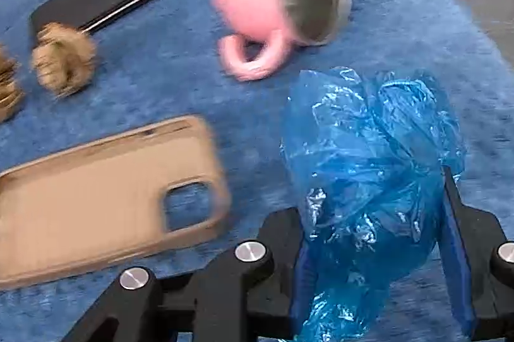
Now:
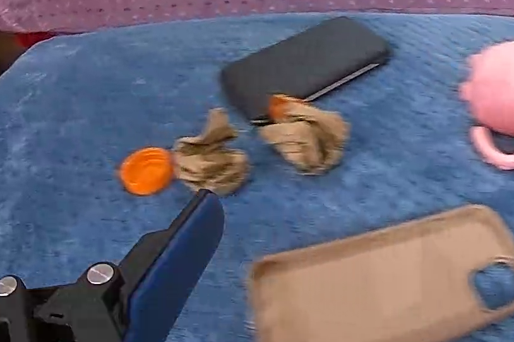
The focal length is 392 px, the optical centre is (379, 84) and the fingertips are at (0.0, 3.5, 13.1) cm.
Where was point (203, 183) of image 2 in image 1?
out of view
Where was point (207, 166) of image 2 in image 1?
out of view
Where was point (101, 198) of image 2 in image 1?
out of view
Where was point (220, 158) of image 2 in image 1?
out of view
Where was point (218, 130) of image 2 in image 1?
out of view
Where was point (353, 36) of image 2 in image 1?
out of view
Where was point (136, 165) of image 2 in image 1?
out of view
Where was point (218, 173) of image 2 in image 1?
out of view
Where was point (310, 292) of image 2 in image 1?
[30, 205]
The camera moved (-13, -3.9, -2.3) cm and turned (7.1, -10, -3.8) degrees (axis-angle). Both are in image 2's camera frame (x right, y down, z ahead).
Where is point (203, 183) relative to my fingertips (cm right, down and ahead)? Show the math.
In image 1: out of view, so can't triangulate
Depth ~ 22.9 cm
Right of the camera ~ -11.4 cm
Down from the camera ~ 6.4 cm
Offset = (right, down, depth) - fingertips = (-11.4, 6.4, 22.9) - (0.0, 3.5, 13.1) = (-11.4, 2.9, 9.8) cm
Would closing now pinch that exact spot? no
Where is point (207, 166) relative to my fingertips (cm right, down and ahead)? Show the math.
In image 1: out of view, so can't triangulate
Depth ~ 23.0 cm
Right of the camera ~ -11.1 cm
Down from the camera ~ 5.3 cm
Offset = (right, down, depth) - fingertips = (-11.1, 5.3, 23.0) - (0.0, 3.5, 13.1) = (-11.1, 1.8, 9.9) cm
Would closing now pinch that exact spot? no
